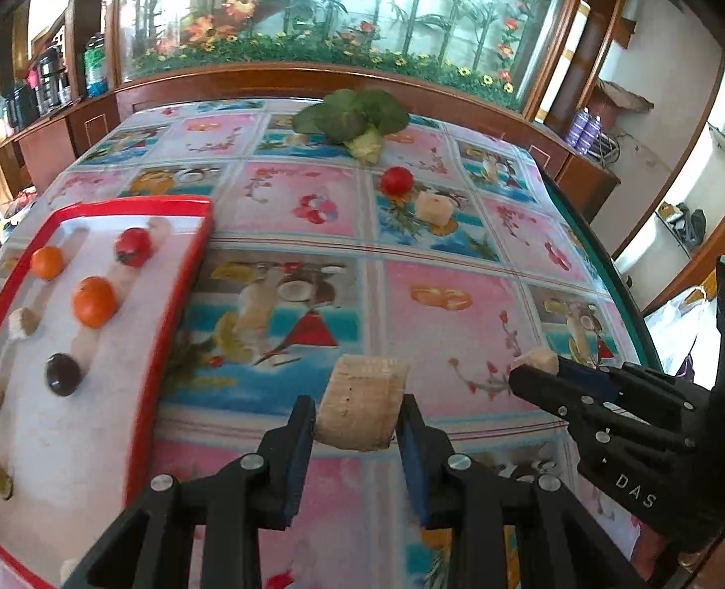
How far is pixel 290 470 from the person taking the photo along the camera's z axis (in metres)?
0.071

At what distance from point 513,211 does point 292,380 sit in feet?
1.133

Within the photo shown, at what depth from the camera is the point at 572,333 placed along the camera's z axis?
24.2 centimetres

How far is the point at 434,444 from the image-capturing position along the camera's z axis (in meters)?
0.081

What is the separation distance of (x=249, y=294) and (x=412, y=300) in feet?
0.382

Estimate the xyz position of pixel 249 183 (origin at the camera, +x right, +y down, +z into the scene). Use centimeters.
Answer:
(-11.4, -11.6, 28.4)

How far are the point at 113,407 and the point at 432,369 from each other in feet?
0.664

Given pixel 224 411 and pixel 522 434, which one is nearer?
pixel 224 411

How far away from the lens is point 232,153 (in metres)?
0.323

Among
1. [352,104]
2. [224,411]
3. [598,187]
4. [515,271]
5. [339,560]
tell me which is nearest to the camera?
[339,560]

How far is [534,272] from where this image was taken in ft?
0.930

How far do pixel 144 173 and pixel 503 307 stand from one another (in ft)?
1.355

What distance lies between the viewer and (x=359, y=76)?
93.5cm

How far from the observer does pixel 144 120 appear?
372 millimetres

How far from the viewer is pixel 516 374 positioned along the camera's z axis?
154 millimetres

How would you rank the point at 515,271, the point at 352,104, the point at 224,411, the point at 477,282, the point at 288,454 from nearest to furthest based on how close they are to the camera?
the point at 288,454 < the point at 224,411 < the point at 477,282 < the point at 515,271 < the point at 352,104

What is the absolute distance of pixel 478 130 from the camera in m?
1.118

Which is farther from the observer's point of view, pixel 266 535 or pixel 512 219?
pixel 512 219

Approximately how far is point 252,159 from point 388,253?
0.206 metres

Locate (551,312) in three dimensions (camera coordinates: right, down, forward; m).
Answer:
(0.180, 0.013, 0.252)

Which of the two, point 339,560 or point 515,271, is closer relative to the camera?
point 339,560

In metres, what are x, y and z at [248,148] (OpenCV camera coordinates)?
(-0.140, -0.187, 0.336)

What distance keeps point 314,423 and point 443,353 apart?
124 millimetres
